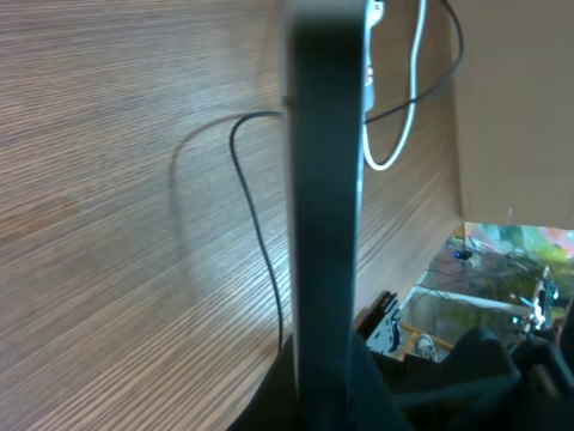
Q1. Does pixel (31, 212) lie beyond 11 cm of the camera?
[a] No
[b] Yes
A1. b

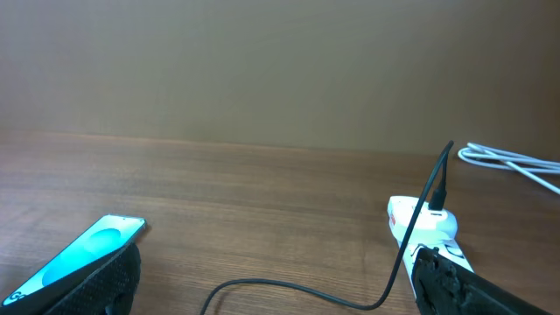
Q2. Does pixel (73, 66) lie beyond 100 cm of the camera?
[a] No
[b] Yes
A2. a

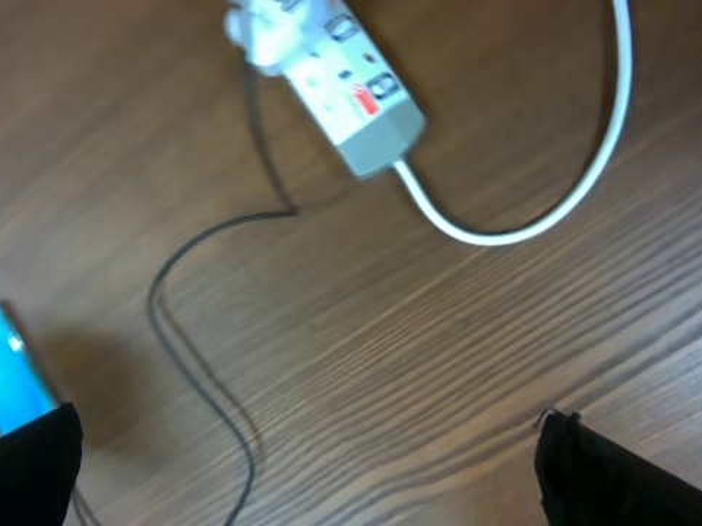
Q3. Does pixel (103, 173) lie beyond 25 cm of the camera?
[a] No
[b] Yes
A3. b

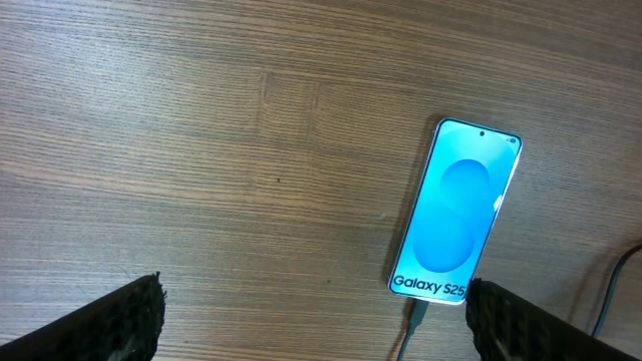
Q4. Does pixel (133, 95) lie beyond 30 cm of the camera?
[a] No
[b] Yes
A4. a

